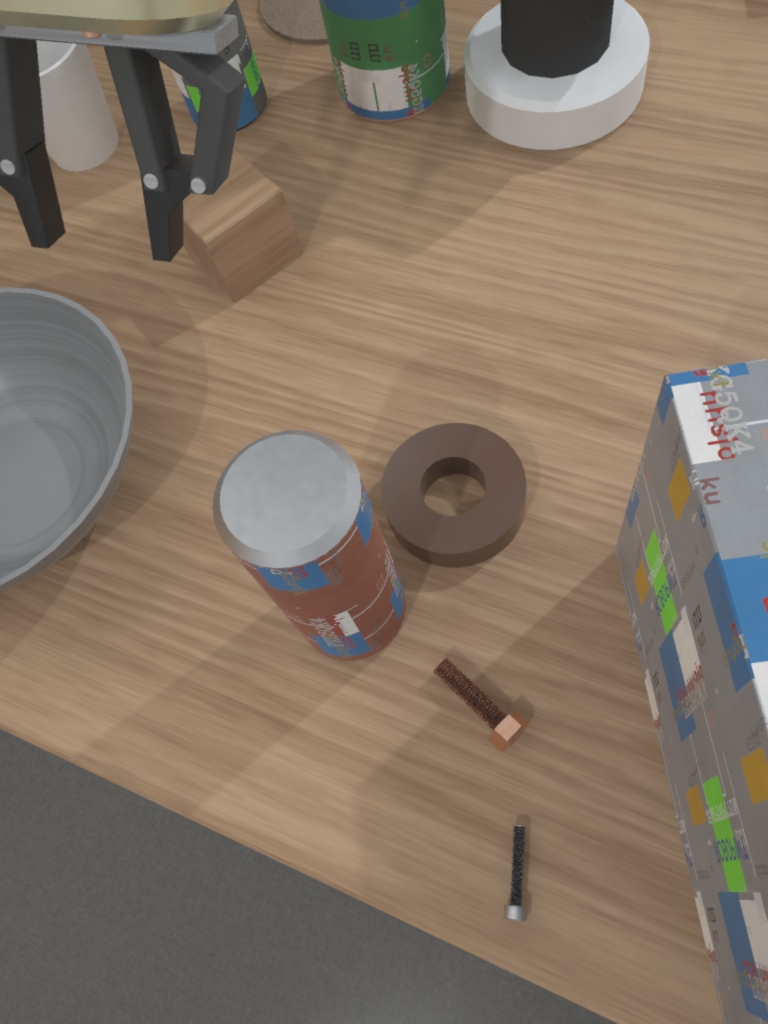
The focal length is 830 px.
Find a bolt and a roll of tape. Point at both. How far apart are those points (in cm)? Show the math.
Bolt: pixel (482, 706), depth ≈ 36.6 cm
Roll of tape: pixel (443, 460), depth ≈ 41.3 cm
Gap in the image plane ≈ 11.2 cm
Depth gap = 41.3 − 36.6 = 4.7 cm
Distance = √(gap in the image plane² + depth gap²) = √(11.2² + 4.7²) = 12.1 cm
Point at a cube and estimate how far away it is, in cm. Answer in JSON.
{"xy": [240, 230], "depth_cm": 45.8}
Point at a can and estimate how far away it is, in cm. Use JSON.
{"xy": [312, 541], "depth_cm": 27.6}
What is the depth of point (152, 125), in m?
0.248
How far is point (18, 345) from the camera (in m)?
0.469
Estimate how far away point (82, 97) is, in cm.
51.9
